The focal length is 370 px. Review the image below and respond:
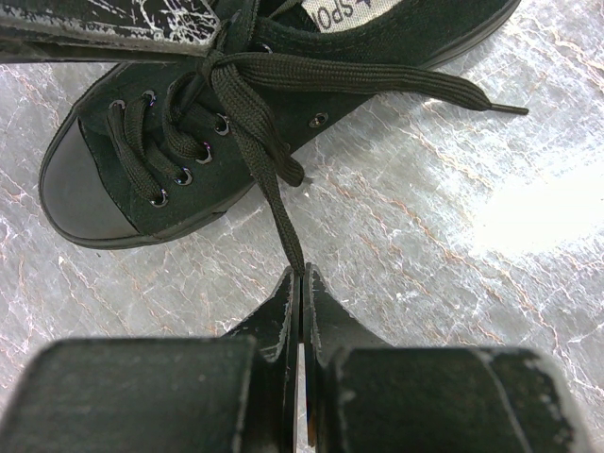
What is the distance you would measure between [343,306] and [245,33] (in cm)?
13.7

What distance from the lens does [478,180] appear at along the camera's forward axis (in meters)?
0.17

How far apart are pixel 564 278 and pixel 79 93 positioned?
0.925ft

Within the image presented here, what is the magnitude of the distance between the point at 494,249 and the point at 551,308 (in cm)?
3.7

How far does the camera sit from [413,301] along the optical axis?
7.35 inches

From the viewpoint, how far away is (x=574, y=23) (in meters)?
0.15

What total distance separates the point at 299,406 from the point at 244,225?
13.4cm

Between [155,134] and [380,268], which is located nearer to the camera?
[155,134]

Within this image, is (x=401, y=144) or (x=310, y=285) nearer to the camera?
(x=310, y=285)

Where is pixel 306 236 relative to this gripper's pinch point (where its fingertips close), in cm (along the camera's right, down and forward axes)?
(0.1, -1.4, 4.8)

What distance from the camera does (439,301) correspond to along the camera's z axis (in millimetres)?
183

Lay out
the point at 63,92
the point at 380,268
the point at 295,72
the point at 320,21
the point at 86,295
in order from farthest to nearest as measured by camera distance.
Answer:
the point at 86,295 > the point at 63,92 > the point at 380,268 > the point at 320,21 > the point at 295,72

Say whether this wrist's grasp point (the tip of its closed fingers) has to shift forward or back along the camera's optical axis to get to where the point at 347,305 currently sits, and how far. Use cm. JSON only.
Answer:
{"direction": "forward", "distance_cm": 4.8}

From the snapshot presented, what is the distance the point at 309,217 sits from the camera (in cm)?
19.5

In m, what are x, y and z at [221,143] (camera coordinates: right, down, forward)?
(-0.035, -0.035, 0.153)

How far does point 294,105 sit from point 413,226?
0.08m

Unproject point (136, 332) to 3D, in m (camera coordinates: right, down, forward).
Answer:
(-0.112, 0.069, 0.241)

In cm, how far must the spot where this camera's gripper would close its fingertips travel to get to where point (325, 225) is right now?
4.9

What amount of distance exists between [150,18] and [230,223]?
122mm

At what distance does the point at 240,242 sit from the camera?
0.21m

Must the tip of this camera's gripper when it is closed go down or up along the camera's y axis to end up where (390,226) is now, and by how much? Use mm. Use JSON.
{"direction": "up", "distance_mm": 19}

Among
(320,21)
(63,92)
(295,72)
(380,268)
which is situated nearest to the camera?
(295,72)

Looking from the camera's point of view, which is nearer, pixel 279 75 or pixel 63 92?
pixel 279 75

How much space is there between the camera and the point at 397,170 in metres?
0.18

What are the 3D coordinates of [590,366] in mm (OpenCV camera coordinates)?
(131, 64, 169)

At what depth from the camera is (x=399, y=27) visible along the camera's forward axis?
120 mm

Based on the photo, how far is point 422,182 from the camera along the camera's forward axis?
176 mm
